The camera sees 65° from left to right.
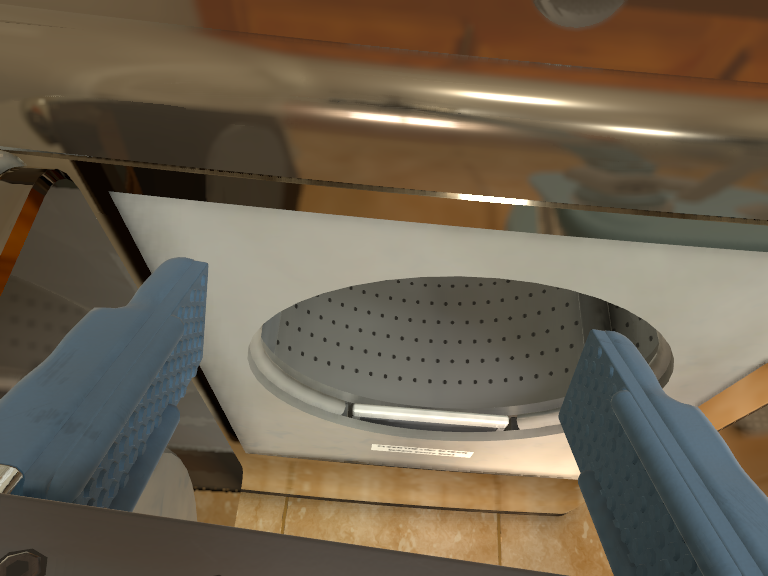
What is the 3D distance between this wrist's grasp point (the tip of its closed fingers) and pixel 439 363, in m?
0.808

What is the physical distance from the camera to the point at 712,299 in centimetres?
43.5

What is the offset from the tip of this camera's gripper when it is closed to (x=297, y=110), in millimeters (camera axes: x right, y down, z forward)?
(-46, -104, 149)

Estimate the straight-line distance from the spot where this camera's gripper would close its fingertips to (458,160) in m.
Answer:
0.189

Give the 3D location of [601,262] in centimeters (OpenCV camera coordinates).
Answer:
(14.6, -1.7, 40.2)

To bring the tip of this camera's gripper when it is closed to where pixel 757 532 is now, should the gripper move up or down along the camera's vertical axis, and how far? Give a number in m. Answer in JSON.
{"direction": "down", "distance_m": 0.023}

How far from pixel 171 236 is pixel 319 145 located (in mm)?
149

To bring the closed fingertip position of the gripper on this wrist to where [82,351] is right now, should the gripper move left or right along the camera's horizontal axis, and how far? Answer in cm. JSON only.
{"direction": "left", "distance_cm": 5.4}

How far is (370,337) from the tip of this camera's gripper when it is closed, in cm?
80.2

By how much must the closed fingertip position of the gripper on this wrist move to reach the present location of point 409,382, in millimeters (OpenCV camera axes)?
(37, 133, 778)

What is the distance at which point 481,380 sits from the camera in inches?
36.37

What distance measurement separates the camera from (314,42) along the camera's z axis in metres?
0.299

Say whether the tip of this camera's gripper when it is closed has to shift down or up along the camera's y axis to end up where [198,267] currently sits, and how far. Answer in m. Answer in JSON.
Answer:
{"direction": "up", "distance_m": 0.019}

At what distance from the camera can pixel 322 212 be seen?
1.199ft

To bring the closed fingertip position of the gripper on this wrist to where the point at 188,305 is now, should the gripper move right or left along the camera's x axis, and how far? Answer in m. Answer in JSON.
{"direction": "left", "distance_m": 0.045}

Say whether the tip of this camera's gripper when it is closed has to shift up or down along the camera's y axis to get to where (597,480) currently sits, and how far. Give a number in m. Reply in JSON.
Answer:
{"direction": "down", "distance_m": 0.028}

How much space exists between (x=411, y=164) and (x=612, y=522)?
0.770 ft

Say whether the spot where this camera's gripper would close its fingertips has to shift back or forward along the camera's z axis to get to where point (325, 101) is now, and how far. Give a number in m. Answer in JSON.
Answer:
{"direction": "forward", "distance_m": 0.145}

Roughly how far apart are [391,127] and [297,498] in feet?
3.313

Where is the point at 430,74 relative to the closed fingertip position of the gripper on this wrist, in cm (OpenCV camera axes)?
(2.1, -12.0, 14.3)
